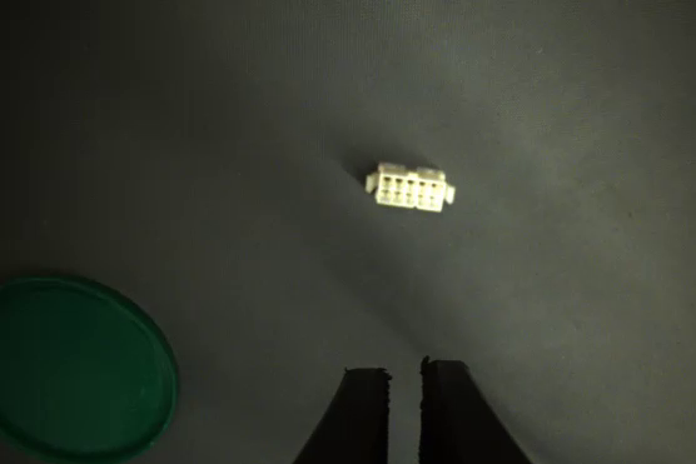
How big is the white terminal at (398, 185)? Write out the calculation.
Real size ≈ 3.1 cm
Endpoints: (366, 181), (454, 193)
Apparent size = √((454 − 366)² + (193 − 181)²) = 89 px
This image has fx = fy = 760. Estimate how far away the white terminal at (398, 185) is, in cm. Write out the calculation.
Distance from the camera = focal length × real size / apparent size = 760 × 3.1 / 89 = 26.5 cm
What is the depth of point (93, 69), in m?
0.247
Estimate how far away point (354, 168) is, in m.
0.260
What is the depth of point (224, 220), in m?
0.265
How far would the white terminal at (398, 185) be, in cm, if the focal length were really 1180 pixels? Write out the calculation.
Distance from the camera = focal length × real size / apparent size = 1180 × 3.1 / 89 = 41.1 cm
